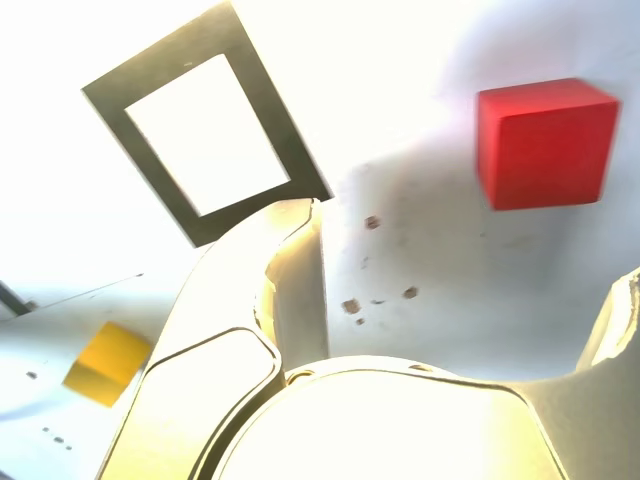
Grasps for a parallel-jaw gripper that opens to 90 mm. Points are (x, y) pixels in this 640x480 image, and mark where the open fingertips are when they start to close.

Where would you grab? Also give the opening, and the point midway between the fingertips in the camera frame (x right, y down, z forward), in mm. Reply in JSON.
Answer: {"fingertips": [[450, 178], [618, 76]], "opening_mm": 74, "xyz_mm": [92, -48, 170]}

